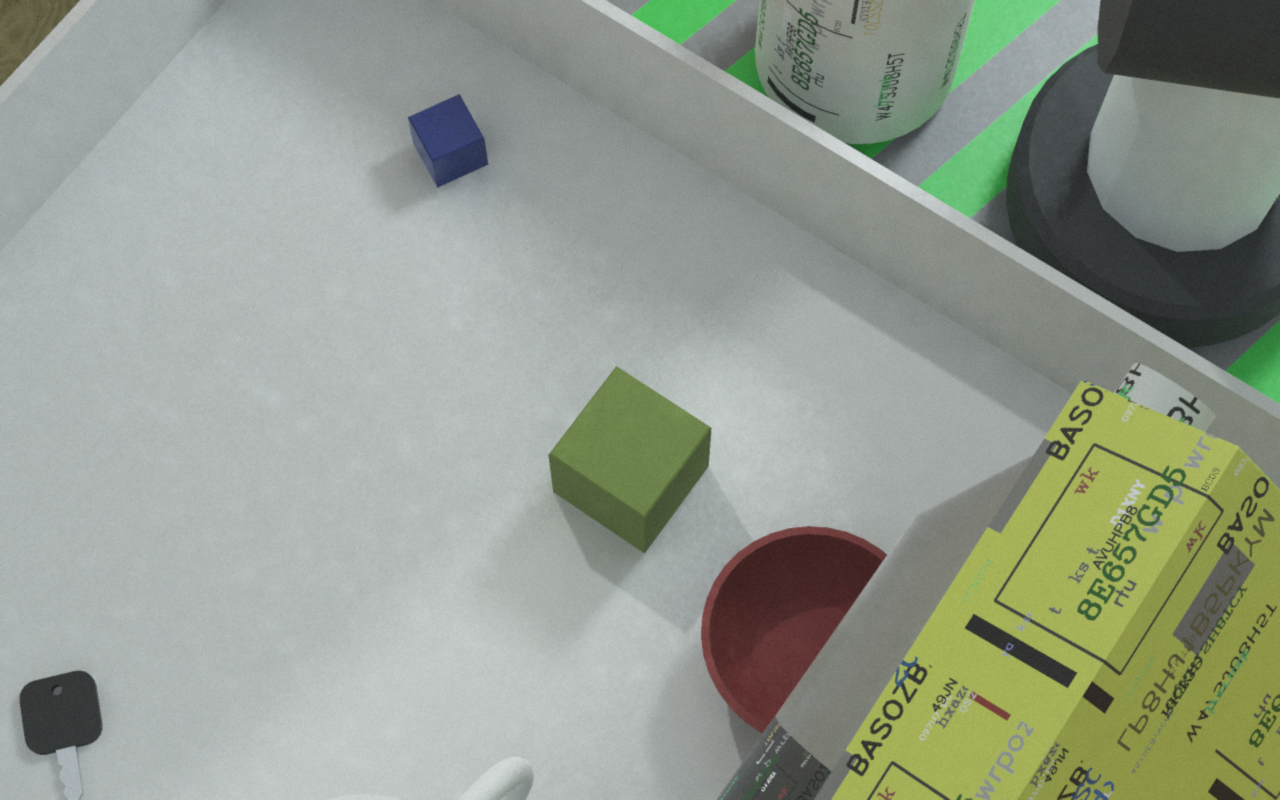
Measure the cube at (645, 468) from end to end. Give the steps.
True size ≈ 5.2 cm
Edge pixels: (575, 419), (685, 497)
Size in the image = √((685 - 575)² + (497 - 419)²) = 135 px
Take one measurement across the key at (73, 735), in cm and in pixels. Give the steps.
True size ≈ 2.7 cm
Edge pixels: (26, 743), (101, 731)
Size in the image = √((101 - 26)² + (743 - 731)²) = 76 px
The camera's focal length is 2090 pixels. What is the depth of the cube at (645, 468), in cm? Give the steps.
Distance = focal length · true size / size in the image = 2090 · 5.2 / 135 = 80.5 cm
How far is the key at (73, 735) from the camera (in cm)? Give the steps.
Distance = focal length · true size / size in the image = 2090 · 2.7 / 76 = 74.2 cm
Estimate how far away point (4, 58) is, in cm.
100.9
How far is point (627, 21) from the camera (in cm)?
78.7
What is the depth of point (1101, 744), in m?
0.534
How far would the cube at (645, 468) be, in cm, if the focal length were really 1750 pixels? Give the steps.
Distance = focal length · true size / size in the image = 1750 · 5.2 / 135 = 67.4 cm
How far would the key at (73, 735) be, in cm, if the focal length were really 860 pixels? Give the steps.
Distance = focal length · true size / size in the image = 860 · 2.7 / 76 = 30.6 cm
